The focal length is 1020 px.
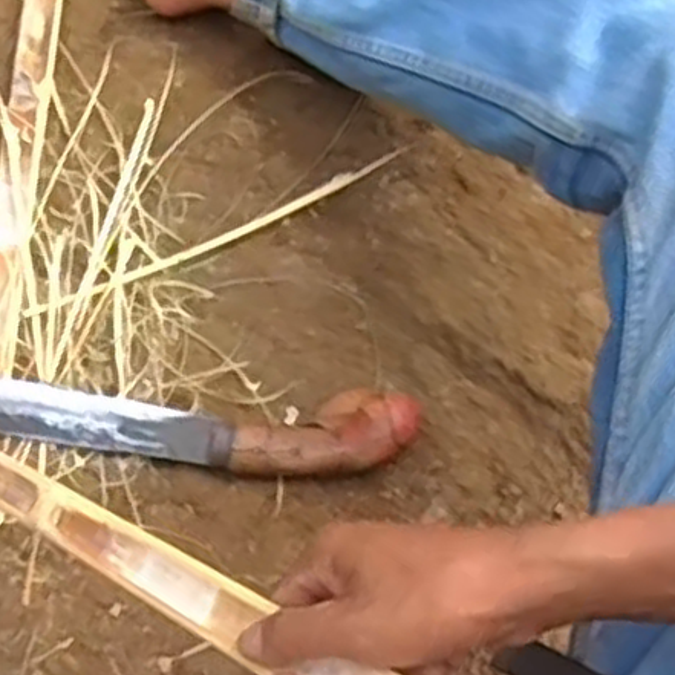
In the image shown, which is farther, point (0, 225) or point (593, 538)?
point (0, 225)

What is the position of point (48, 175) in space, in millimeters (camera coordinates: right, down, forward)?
(-216, -121, 743)

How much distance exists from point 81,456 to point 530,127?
0.371 meters

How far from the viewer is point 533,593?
0.409m

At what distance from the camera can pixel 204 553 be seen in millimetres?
710

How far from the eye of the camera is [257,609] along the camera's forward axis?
0.469 metres

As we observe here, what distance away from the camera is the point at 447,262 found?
768 mm

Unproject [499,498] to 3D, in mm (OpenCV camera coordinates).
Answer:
(113, 113, 740)

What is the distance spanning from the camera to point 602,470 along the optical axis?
0.532m

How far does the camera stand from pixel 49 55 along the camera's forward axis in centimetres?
77.6

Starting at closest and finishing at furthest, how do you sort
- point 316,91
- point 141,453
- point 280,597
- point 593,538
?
point 593,538 → point 280,597 → point 141,453 → point 316,91

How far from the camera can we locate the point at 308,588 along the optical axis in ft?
1.491

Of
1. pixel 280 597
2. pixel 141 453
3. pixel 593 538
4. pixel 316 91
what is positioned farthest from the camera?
pixel 316 91

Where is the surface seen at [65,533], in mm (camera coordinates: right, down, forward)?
(-145, 104, 536)

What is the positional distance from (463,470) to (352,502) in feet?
0.271

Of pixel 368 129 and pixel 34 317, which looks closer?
pixel 34 317

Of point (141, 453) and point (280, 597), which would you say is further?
point (141, 453)

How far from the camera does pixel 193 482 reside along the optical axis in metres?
0.716

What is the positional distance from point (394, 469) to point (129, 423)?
0.189 meters

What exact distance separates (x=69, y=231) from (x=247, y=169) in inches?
5.58

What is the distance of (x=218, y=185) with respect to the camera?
76.3cm

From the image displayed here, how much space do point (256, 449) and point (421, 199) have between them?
231mm

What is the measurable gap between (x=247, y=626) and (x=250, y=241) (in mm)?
350
